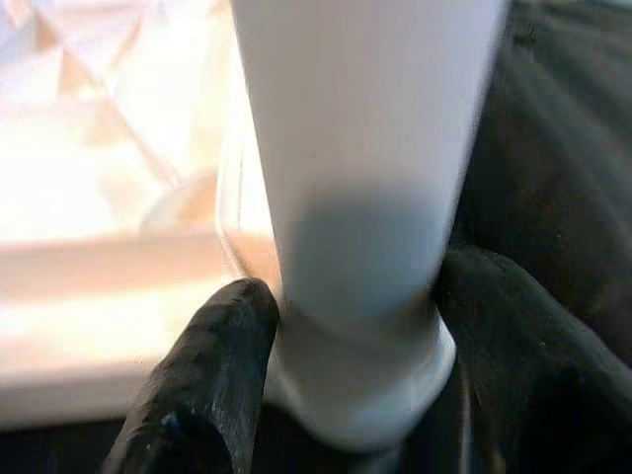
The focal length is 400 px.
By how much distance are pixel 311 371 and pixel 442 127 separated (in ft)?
0.217

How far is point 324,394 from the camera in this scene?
0.334 ft

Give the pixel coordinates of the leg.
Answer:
[366, 148]

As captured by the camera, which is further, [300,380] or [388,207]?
[300,380]

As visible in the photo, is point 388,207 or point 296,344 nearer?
point 388,207

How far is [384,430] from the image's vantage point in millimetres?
108

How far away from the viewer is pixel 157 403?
57 millimetres

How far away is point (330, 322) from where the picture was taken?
0.088m

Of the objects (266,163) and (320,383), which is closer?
(266,163)

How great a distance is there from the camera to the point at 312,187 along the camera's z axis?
0.067 meters

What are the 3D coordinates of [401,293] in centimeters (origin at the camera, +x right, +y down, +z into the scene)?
(1.7, 1.3, 8.2)

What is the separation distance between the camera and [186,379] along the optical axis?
0.061 meters

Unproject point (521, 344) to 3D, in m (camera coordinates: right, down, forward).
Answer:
(0.032, 0.018, 0.063)

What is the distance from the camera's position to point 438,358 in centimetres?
10.1

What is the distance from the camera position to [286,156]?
65 mm

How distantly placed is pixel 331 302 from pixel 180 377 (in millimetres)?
34

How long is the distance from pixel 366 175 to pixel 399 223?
0.012 m

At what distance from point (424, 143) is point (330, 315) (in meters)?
0.042
